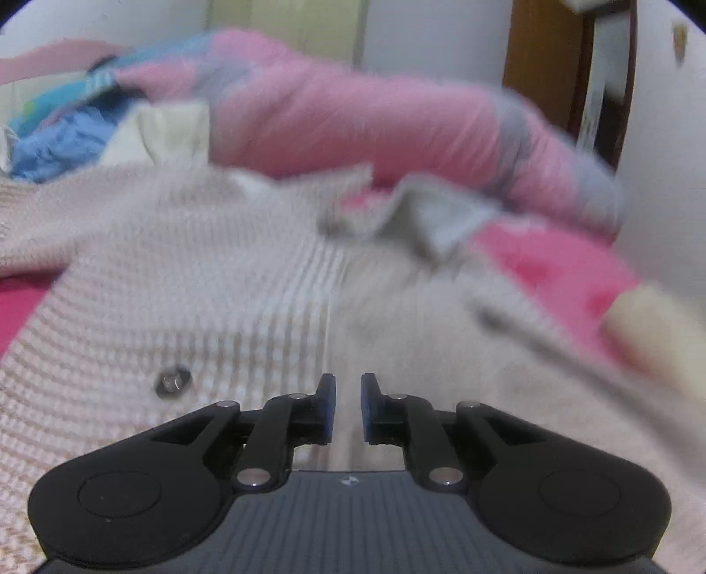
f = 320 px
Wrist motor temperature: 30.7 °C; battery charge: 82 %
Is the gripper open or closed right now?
The gripper is slightly open, with a gap between its two fingertips.
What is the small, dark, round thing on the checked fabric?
A button.
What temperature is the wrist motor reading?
The wrist motor is reading 30.7 °C.
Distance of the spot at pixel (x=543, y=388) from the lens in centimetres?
17.0 centimetres
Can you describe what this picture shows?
A black gripper is in front of a light-coloured garment with a dark button, spread out on a pink surface, with a rolled pink and grey bedding-like bundle behind it.
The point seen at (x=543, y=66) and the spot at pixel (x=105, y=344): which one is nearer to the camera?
the spot at pixel (x=105, y=344)
